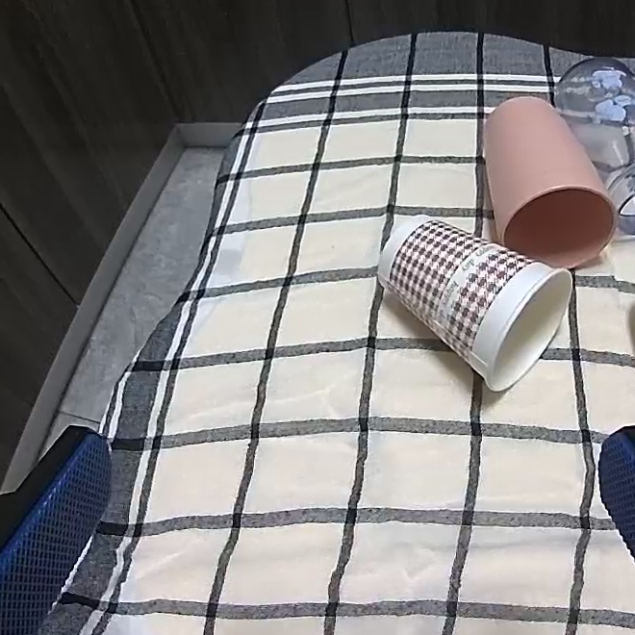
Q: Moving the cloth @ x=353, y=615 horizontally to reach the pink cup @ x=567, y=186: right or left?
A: right
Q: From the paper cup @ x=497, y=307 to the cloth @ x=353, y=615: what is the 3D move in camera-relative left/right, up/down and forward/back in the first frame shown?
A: left: 7.1cm, down: 15.3cm, back: 2.8cm
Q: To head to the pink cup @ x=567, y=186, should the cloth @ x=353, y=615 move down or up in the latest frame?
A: up
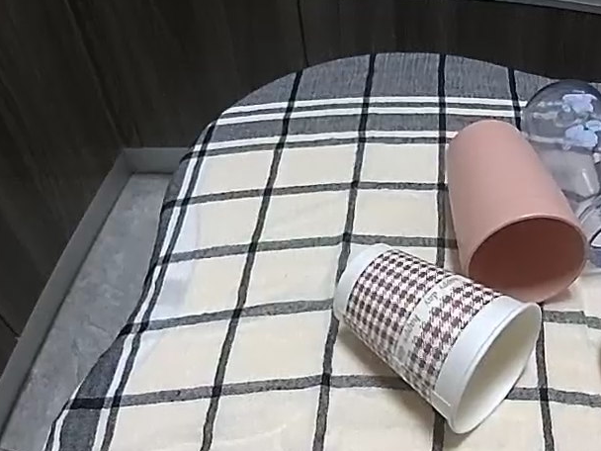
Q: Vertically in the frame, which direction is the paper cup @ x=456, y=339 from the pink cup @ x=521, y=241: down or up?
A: down
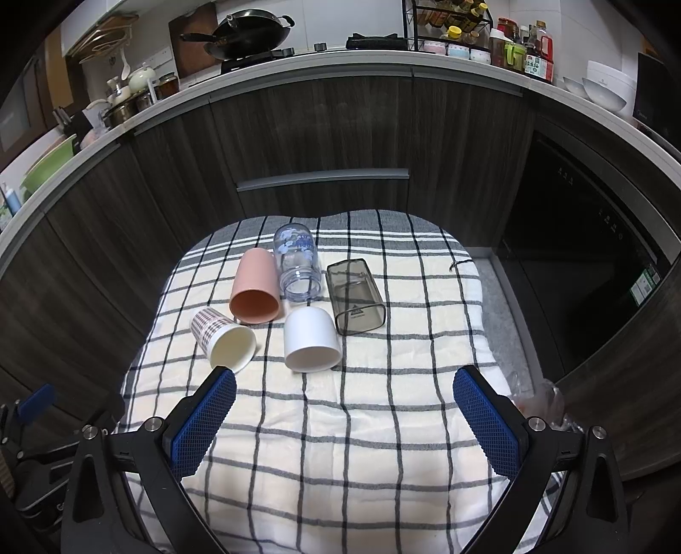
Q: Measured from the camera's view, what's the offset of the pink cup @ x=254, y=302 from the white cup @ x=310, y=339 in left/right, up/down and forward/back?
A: left: 10.3cm, up: 3.7cm, forward: 10.0cm
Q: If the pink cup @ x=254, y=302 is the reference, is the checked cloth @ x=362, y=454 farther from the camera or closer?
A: closer
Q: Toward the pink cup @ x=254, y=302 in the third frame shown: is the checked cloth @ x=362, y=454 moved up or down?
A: up
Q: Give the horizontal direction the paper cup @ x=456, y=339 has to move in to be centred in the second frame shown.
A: left
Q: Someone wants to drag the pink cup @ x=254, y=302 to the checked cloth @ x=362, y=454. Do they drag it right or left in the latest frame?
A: right
